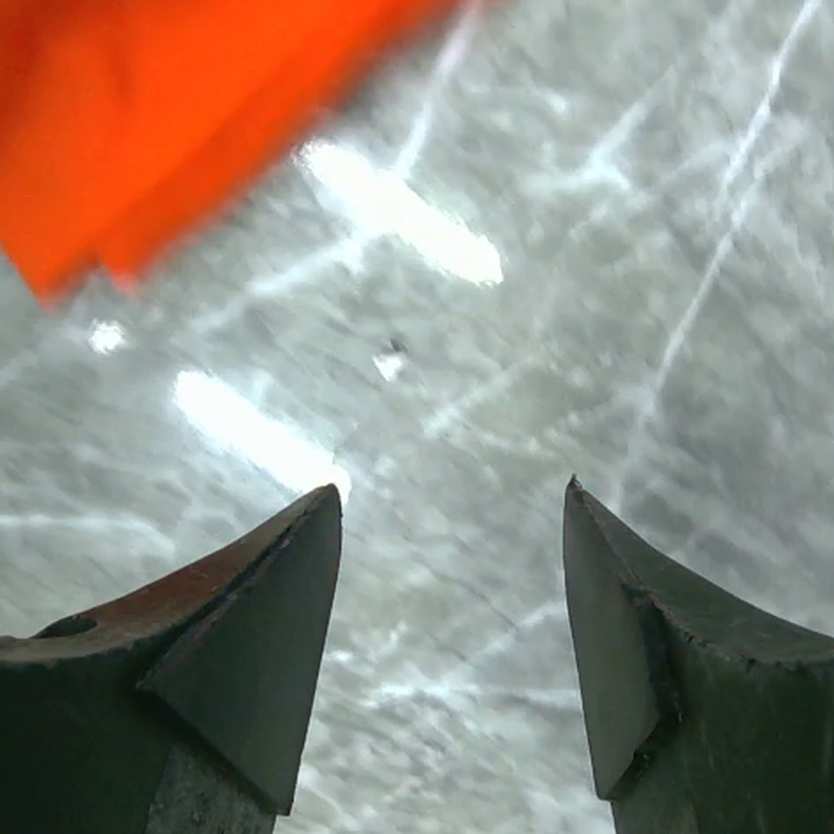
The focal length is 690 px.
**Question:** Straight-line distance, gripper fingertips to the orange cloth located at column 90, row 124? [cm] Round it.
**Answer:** Looks like 19 cm.

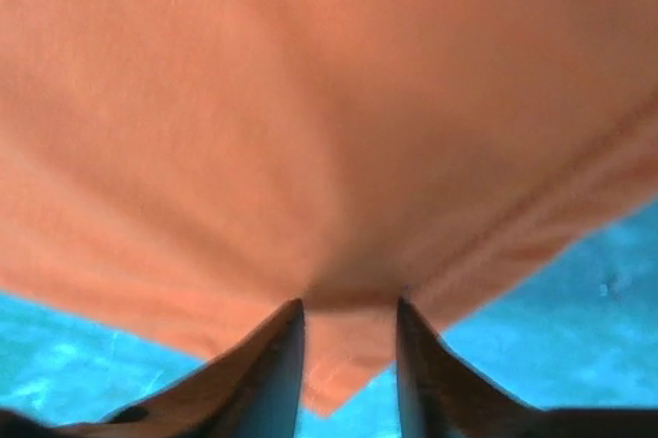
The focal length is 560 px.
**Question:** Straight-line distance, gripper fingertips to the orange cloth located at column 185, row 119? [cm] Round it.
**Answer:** Looks like 7 cm.

